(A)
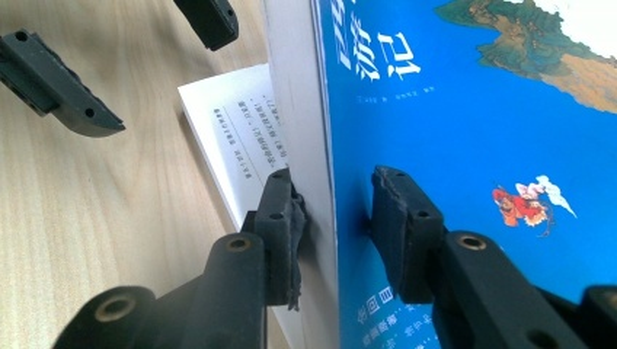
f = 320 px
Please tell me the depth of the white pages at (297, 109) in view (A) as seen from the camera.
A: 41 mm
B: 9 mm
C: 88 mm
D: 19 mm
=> C
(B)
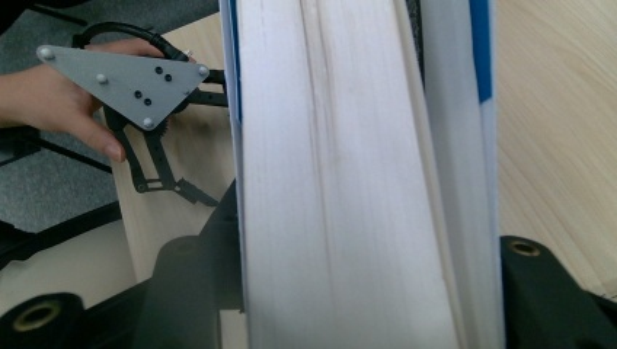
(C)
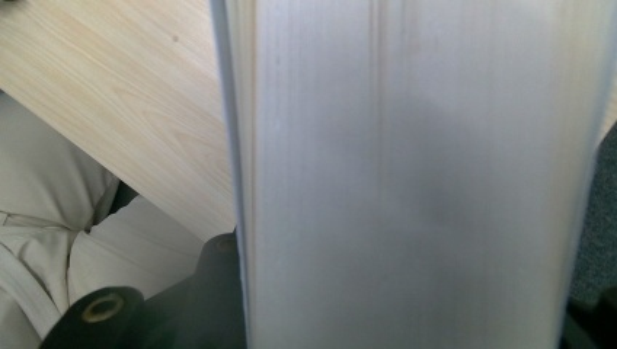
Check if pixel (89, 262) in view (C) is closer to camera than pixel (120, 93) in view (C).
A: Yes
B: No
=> B
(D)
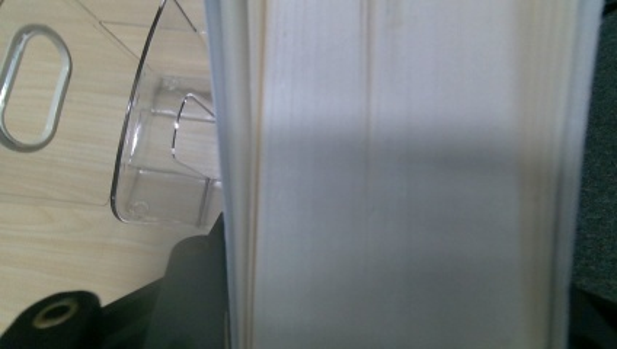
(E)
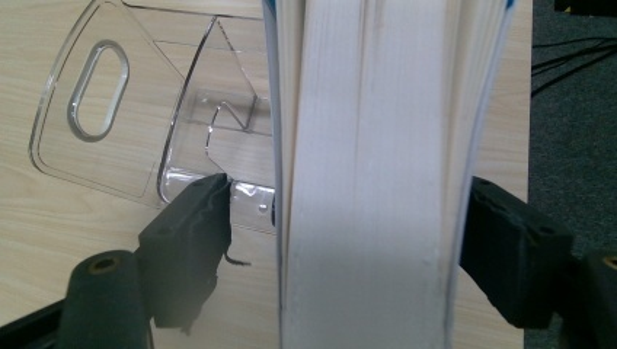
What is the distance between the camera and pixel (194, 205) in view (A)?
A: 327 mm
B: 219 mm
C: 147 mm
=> C
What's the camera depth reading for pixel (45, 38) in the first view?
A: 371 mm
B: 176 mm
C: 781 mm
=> B
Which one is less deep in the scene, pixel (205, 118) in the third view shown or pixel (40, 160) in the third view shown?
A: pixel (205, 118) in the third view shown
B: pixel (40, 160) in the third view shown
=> A
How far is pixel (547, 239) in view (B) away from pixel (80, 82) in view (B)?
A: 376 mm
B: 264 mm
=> A
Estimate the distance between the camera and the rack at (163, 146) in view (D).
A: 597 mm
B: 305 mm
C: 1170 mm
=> B
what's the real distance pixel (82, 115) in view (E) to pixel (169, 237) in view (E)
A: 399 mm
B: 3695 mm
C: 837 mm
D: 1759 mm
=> A
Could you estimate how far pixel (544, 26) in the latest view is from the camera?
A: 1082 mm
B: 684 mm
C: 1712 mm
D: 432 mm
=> A
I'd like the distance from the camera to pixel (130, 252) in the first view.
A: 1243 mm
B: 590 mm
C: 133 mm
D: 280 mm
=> C
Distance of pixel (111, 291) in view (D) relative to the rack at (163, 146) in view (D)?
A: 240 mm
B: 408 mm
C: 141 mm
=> C
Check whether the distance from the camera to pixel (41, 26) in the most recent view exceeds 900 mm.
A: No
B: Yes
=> A
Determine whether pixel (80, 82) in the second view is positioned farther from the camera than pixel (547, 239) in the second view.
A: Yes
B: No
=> B
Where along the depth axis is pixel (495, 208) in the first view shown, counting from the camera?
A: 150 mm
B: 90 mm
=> A
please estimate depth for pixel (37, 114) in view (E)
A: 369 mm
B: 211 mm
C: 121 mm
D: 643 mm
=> A
